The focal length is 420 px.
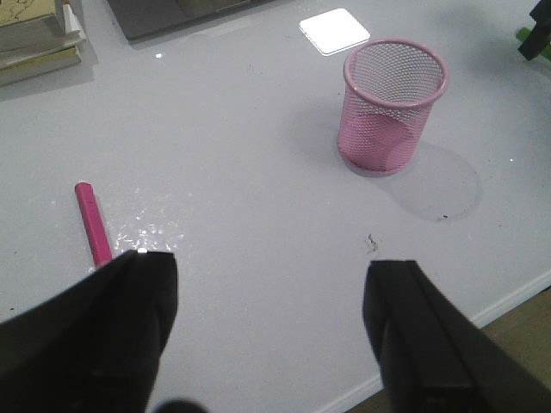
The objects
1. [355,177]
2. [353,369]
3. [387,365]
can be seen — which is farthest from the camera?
[355,177]

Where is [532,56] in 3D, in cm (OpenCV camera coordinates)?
(30.6, -15.6, 50.7)

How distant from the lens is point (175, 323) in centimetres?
34.7

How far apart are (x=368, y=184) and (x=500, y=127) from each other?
0.17m

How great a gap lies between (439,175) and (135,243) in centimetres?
30.2

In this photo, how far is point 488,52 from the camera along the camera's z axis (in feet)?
1.73

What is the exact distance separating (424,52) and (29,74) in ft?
1.49

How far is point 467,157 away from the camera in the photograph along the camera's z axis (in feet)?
1.43

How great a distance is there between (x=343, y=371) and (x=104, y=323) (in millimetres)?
278

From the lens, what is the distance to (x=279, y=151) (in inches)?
17.62

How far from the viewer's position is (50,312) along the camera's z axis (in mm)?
80

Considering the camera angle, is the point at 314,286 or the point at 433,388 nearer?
the point at 433,388

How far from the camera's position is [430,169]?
1.406 ft

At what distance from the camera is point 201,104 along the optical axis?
1.606ft

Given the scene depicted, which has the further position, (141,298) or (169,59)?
(169,59)

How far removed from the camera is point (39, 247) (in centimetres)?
39.0

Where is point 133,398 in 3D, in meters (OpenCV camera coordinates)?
(-0.026, 0.039, 0.079)

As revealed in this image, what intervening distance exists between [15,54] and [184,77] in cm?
19.7

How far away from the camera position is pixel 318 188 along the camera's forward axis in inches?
16.50

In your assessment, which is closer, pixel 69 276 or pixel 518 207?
pixel 69 276

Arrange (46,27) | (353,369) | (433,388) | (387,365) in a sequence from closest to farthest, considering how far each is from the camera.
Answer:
(433,388), (387,365), (353,369), (46,27)

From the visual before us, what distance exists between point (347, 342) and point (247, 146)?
0.22 metres

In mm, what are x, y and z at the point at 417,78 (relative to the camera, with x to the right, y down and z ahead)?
(132, -102, 398)
